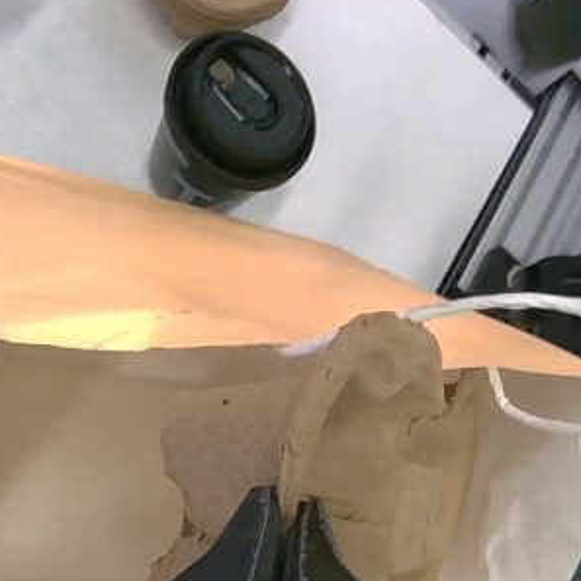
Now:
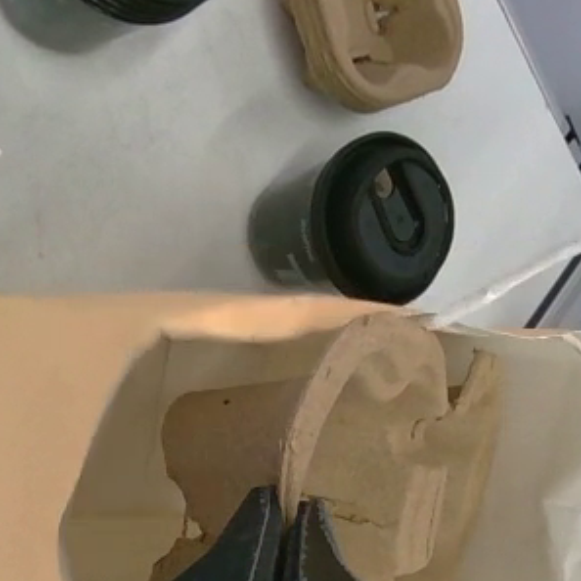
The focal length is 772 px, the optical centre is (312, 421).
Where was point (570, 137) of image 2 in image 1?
[482, 53]
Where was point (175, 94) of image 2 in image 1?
[52, 60]
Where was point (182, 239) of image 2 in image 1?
[83, 179]
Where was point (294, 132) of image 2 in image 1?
hidden
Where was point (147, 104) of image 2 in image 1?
[28, 71]
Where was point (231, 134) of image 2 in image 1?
[114, 85]
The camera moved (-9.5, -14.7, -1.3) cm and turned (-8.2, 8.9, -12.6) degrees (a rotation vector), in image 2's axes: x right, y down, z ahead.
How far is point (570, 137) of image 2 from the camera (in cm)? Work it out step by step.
In image 1: (482, 53)
Lens distortion: small
With the camera's turn undone = (482, 53) rotated by (8.2, -8.9, 12.6) degrees = (460, -42)
Disparity in y = -42 - 137 = -179 px
Pixels from centre = -42 - 421 = -463 px
Depth = (focal length · move down - pixels from centre · move ahead) / disparity = (772 · (-14.7) - (-463) · (-1.3)) / (-179) = (-11348.4 - 601.9) / (-179) = -11950.3 / (-179) = 66.8 cm
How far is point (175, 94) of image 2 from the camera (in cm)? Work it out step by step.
In image 1: (52, 60)
Lens distortion: small
With the camera's turn undone = (52, 60) rotated by (8.2, -8.9, 12.6) degrees = (-6, -186)
Disparity in y = -186 - 94 = -280 px
Pixels from centre = -186 - 421 = -607 px
Depth = (focal length · move down - pixels from centre · move ahead) / disparity = (772 · (-14.7) - (-607) · (-1.3)) / (-280) = (-11348.4 - 789.1) / (-280) = -12137.5 / (-280) = 43.3 cm
